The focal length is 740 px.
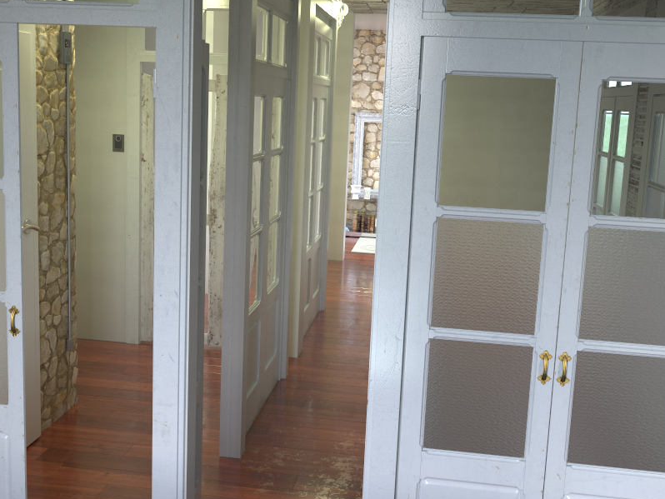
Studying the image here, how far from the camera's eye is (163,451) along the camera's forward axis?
2.82 metres

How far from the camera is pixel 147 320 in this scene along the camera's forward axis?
5.85 m

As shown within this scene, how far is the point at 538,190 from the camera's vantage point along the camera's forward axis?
96.9 inches

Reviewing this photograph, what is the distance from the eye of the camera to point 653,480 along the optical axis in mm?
2579

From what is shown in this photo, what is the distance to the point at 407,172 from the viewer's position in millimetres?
2485

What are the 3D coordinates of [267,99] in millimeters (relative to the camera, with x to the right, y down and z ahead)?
(-382, -876, 4269)

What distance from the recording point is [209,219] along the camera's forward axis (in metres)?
5.63

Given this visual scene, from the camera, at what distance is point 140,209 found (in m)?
5.66

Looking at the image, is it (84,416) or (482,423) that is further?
(84,416)

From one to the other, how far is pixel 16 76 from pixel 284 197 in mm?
2500

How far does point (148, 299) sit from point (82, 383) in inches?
37.8

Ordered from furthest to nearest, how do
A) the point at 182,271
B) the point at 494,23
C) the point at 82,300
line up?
the point at 82,300, the point at 182,271, the point at 494,23

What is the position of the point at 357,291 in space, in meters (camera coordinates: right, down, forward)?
(0.26, 0.44, 7.71)

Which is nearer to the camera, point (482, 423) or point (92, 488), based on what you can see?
point (482, 423)

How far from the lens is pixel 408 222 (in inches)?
99.1

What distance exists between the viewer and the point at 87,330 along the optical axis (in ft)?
19.4

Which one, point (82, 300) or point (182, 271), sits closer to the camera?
point (182, 271)

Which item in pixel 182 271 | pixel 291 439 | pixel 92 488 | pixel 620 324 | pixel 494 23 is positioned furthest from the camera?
pixel 291 439

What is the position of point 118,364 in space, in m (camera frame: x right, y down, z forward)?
(-1.55, 0.83, 5.41)

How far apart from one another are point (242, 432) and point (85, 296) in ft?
7.75

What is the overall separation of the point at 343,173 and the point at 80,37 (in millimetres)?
4092

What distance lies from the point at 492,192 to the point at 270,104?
7.19 ft

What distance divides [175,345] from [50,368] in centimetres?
197
